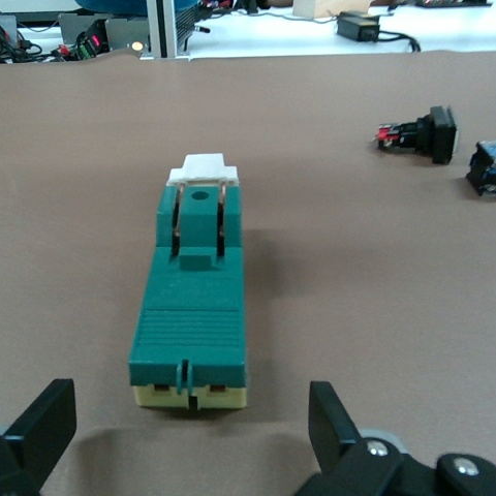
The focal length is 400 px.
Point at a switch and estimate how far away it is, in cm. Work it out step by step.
Location: (191, 301)
Edge pixels: (147, 283), (243, 280)
Apparent size = √((243 − 147)² + (283 − 280)²) = 96 px
Real size ≈ 4.2 cm
Distance from the camera = focal length × real size ÷ apparent size = 400 × 4.2 ÷ 96 = 17.5 cm
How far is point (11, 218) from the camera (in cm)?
27.9
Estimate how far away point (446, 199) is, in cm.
28.9
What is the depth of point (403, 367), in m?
0.175
